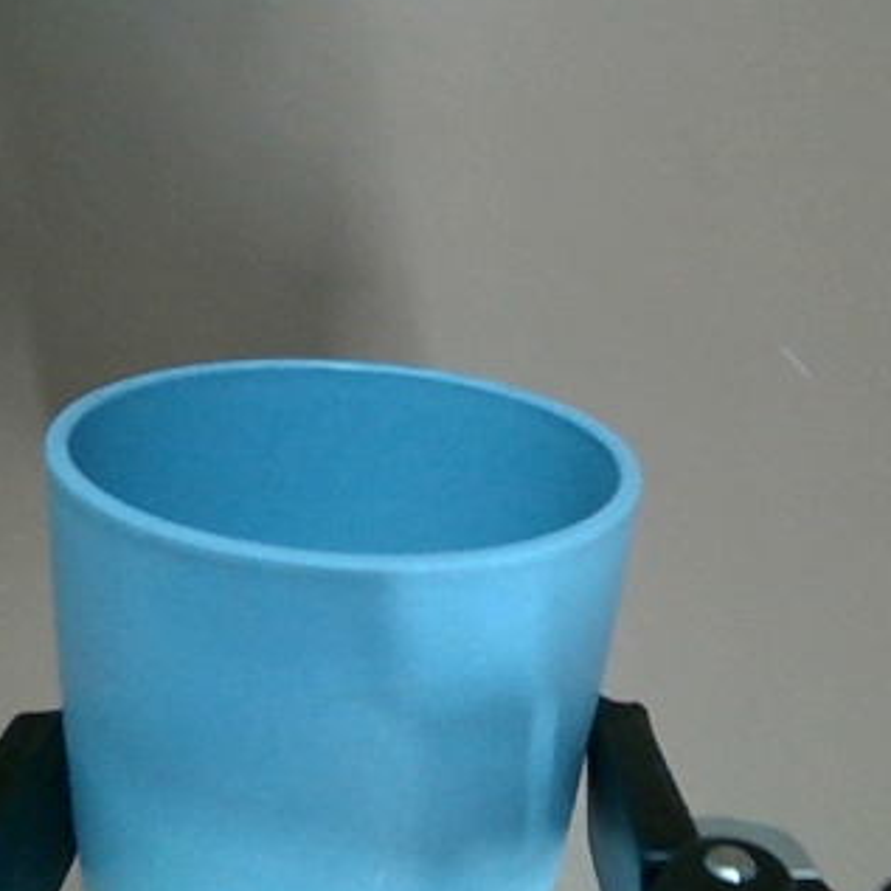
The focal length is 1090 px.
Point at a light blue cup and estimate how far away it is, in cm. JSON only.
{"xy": [335, 577], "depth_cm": 12.1}
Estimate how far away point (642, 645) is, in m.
0.277
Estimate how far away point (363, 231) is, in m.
0.265
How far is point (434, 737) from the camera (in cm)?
12.9
